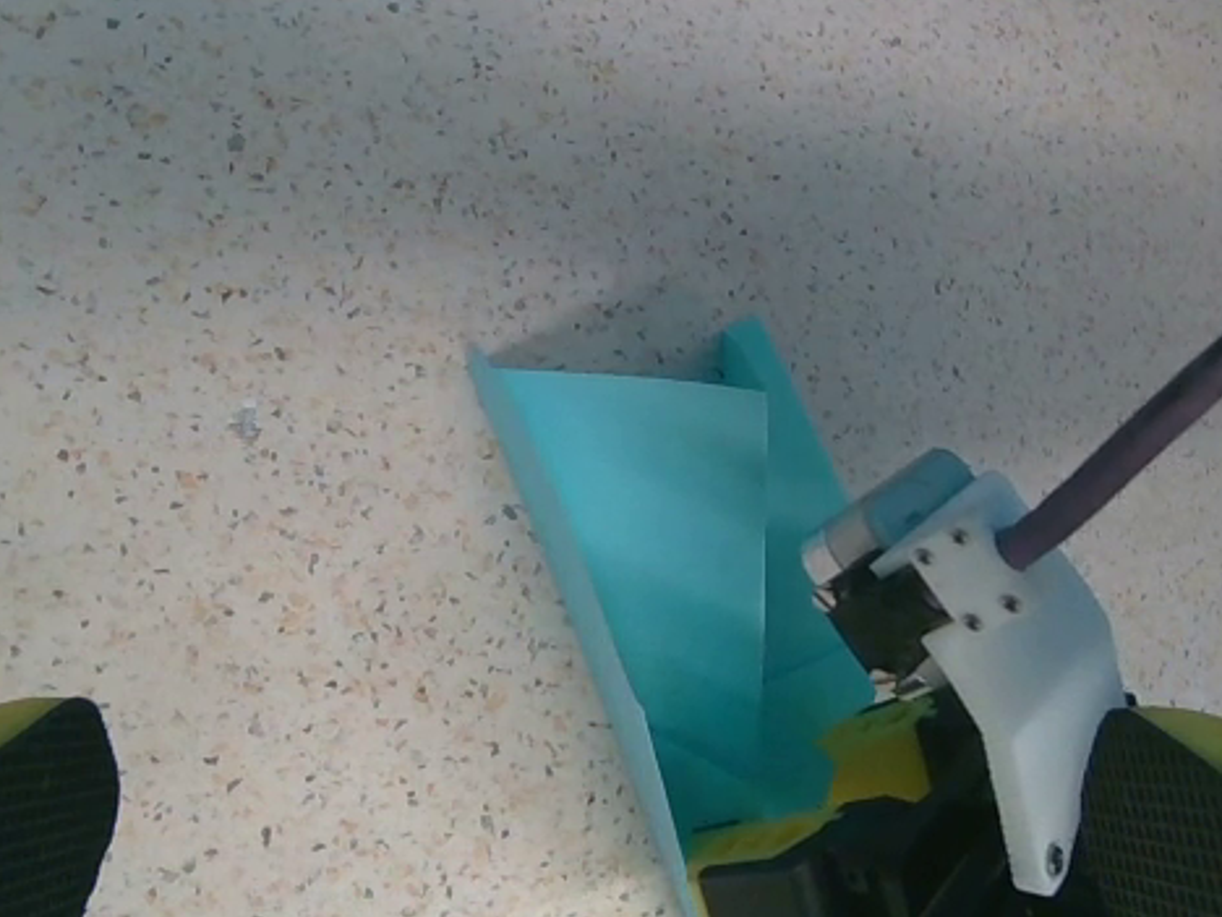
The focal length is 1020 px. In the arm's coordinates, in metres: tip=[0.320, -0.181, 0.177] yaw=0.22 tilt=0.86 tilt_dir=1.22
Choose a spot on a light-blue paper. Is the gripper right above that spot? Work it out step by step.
Light-blue paper: at (677, 495)
Spot straight below the gripper: (217, 669)
Gap right in the image ≈ 0.117 m
Gap up in the image ≈ 0.046 m
Image right, in the arm's axes = (cos(yaw), sin(yaw)) = (cos(0.22), sin(0.22)) = (0.976, 0.218)
Image up, in the arm's axes = (-sin(yaw), cos(yaw)) = (-0.218, 0.976)
Move = gap right × image right + gap up × image up = 0.117 × (0.976, 0.218) + 0.046 × (-0.218, 0.976) = (0.104, 0.070) m
Goal = tip + move = (0.320, -0.181) + (0.104, 0.070) = (0.424, -0.111) m
Distance to move = √(0.104² + 0.070²) = 0.125 m
Lined up (within 0.02 m)? 0.125 ≥ 0.02, so no
